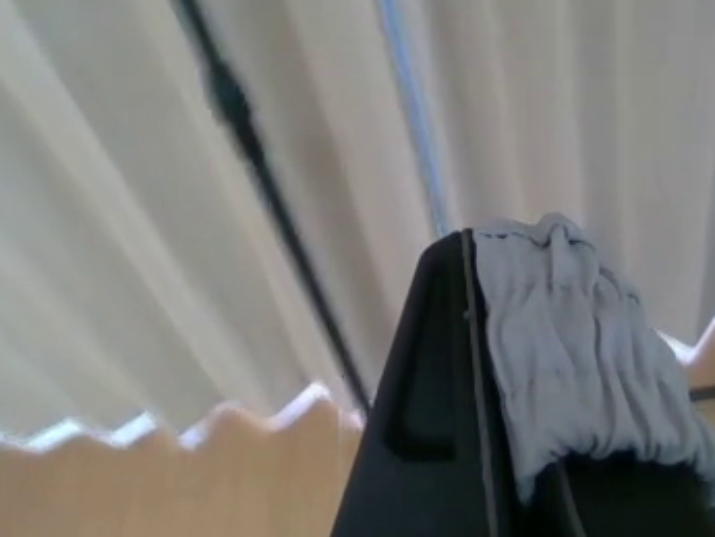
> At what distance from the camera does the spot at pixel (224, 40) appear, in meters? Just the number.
0.830
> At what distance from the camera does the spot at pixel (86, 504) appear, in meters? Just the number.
1.386
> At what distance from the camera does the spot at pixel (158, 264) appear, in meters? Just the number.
1.106
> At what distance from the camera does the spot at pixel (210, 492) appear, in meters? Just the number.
1.327
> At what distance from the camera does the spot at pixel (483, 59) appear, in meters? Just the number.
0.874
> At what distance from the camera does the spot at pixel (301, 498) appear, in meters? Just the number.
1.265
